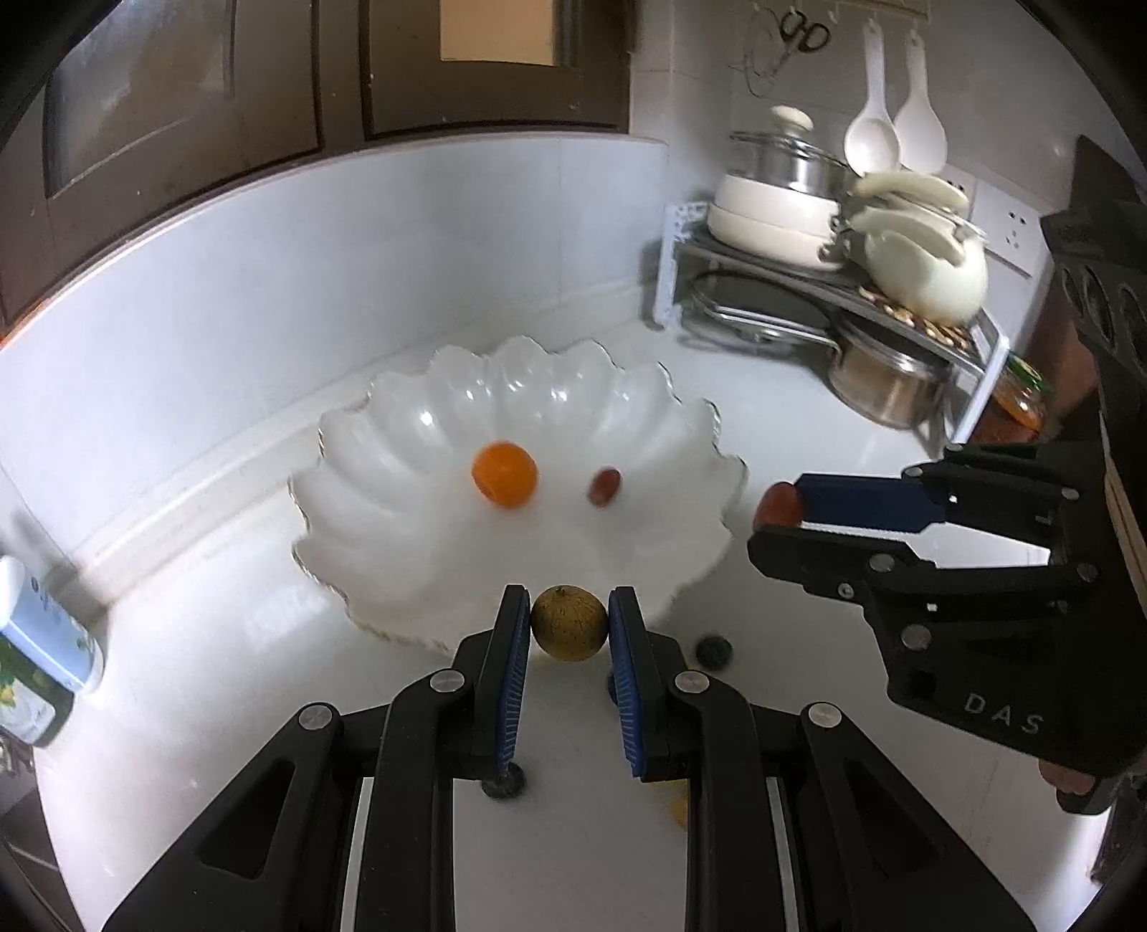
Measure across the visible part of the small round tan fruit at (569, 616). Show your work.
Physical size ≈ 2.2 cm
Opposite edges: (569, 586), (569, 662)
Size in the image = 662 - 586 = 76 px
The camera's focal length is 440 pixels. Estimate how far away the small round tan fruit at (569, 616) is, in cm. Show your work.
Distance = focal length × physical size / size in the image = 440 × 2.2 / 76 = 12.7 cm
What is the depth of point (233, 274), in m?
0.23
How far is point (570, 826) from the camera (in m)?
0.17
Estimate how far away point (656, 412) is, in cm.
33.2
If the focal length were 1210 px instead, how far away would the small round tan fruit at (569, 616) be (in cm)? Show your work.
Distance = focal length × physical size / size in the image = 1210 × 2.2 / 76 = 35.0 cm
